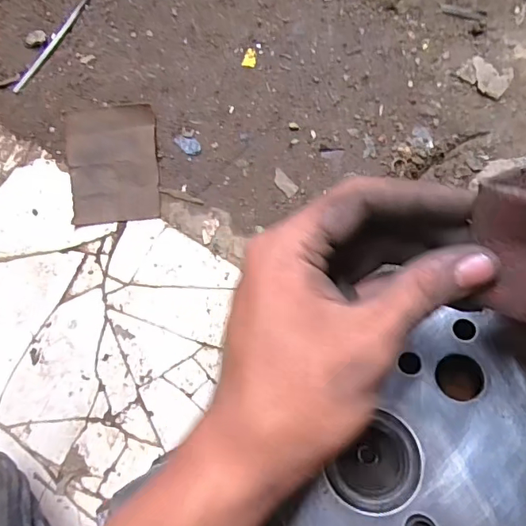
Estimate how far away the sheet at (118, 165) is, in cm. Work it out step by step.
Endpoints: (113, 106), (113, 223)
True span ≈ 9.9 cm
Span in the image = 223 - 106 = 117 px
Focal length ≈ 490 px
Distance = focal length × true span / span in the image = 490 × 9.9 / 117 = 41.5 cm
